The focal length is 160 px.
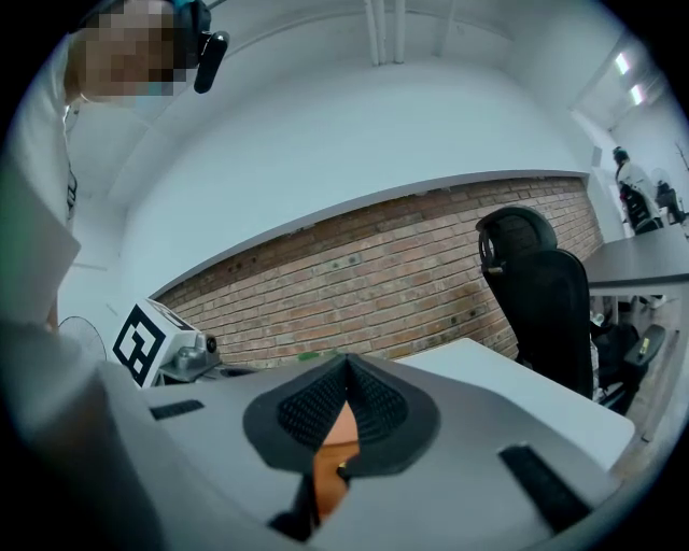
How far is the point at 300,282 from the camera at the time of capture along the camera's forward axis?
0.807 metres

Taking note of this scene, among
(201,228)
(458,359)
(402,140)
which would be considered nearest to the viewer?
(458,359)

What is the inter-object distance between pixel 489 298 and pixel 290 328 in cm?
103.1

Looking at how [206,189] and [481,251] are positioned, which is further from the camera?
[206,189]

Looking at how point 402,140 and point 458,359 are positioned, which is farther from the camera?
point 402,140

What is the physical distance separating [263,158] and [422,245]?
39.86 inches

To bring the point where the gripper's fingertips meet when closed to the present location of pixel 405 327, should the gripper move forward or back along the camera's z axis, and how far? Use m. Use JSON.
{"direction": "forward", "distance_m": 0.606}

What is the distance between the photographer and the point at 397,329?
28.21 inches

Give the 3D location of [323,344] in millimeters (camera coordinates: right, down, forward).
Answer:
(-118, 344, 759)

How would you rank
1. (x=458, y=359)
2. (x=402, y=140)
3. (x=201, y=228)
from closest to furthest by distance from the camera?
(x=458, y=359), (x=402, y=140), (x=201, y=228)

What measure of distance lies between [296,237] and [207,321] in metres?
0.858

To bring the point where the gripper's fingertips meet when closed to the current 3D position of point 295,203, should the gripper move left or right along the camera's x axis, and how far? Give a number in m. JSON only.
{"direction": "left", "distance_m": 0.236}

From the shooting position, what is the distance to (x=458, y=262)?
705 mm

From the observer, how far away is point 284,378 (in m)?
0.070

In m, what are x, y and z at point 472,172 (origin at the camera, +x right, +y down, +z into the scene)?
(0.612, -0.504, 0.603)

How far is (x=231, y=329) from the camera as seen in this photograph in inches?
33.26

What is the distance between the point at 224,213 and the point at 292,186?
0.443 meters

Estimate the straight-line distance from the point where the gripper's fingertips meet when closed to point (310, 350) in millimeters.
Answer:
757

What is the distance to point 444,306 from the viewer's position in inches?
27.37

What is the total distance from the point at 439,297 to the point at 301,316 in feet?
2.224

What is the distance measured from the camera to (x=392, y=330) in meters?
0.719

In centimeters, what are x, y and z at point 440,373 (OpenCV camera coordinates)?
(27.3, 29.0, 39.4)

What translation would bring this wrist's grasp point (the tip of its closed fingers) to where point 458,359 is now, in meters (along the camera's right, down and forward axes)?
(0.360, 0.218, 0.319)

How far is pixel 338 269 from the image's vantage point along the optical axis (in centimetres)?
78.5

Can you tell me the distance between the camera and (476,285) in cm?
67.9

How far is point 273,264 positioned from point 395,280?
25.17 inches

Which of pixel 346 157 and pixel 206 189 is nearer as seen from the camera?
pixel 346 157
